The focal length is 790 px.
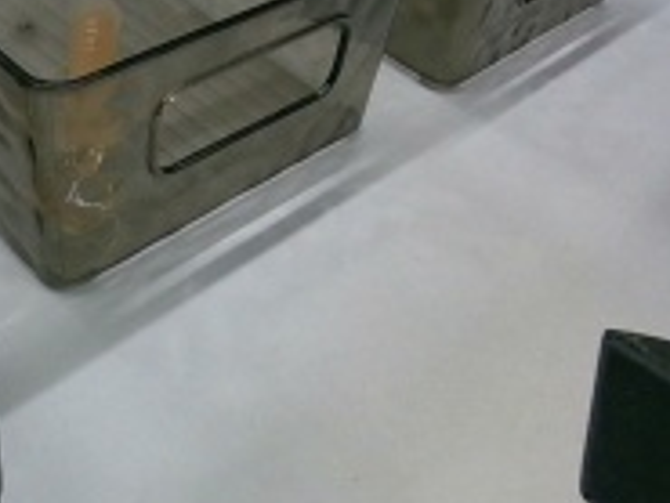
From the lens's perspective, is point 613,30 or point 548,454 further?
point 613,30

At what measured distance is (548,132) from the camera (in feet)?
1.160

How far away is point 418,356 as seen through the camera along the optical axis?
251 mm

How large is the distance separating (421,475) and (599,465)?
0.129 metres

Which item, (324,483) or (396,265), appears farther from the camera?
(396,265)

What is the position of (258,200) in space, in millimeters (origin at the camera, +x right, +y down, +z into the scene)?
(-28, -18, 285)

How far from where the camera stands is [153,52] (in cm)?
20.2

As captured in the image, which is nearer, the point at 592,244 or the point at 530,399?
the point at 530,399

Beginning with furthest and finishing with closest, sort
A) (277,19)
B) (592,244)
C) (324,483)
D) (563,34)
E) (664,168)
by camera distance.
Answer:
(563,34), (664,168), (592,244), (277,19), (324,483)

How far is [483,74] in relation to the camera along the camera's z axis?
0.375 meters

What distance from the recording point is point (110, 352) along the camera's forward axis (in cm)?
22.6

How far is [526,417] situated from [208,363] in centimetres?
9.8

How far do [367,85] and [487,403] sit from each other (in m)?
0.130

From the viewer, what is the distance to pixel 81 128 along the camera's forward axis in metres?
0.198

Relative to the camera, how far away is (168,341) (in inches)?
9.18

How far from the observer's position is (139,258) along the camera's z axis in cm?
25.3

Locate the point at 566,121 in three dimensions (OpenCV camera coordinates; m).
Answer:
(0.098, -0.055, 0.362)

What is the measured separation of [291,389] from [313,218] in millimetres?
75

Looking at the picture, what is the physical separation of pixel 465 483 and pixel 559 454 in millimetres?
33

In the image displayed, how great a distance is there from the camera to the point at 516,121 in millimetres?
354

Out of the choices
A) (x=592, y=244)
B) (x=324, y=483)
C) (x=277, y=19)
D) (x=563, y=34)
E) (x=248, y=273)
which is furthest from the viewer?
(x=563, y=34)

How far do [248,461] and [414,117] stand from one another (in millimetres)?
181

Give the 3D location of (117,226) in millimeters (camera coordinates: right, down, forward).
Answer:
(-67, -8, 236)
